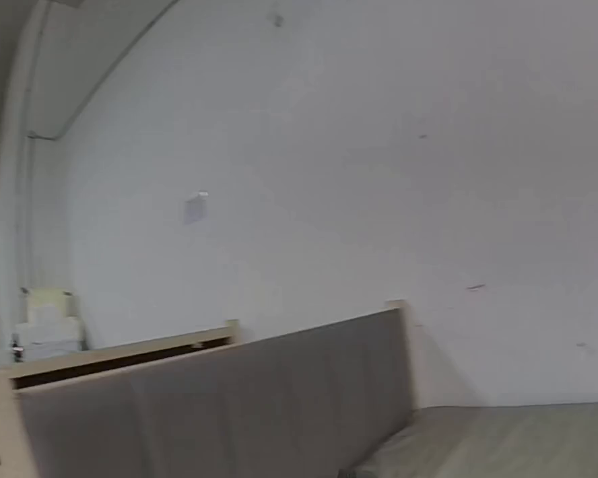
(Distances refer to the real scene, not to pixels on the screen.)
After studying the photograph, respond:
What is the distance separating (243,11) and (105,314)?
249.2cm

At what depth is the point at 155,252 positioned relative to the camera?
7.757 feet

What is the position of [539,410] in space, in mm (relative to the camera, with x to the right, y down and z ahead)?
(695, 479, 876)

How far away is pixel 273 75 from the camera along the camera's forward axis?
1.754 meters

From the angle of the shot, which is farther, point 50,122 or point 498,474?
point 50,122

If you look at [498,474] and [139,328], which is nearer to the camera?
[498,474]

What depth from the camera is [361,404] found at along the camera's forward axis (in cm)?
90.8

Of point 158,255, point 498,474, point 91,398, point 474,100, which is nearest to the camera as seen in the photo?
point 91,398

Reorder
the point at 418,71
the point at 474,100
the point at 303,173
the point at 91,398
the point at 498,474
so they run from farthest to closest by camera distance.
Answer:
the point at 303,173
the point at 418,71
the point at 474,100
the point at 498,474
the point at 91,398

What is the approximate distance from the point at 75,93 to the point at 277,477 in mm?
3938

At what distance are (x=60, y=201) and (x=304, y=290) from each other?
3606 millimetres

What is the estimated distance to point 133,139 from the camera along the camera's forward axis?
8.708ft

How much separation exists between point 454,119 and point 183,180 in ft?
4.997

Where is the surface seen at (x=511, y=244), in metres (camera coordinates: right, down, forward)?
(0.654, -0.004, 1.065)

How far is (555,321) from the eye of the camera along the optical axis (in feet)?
3.137

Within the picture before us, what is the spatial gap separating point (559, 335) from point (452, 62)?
0.991 metres

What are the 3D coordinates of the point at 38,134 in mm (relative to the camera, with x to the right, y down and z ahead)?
(-3035, -1328, 3787)

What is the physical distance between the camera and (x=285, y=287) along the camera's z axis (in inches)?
64.55

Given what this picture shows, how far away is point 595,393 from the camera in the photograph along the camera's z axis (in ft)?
2.767

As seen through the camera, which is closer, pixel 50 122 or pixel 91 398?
pixel 91 398

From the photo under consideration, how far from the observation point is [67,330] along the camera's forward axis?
298.7 cm

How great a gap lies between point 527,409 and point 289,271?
42.27 inches

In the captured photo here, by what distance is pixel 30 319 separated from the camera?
2.792m
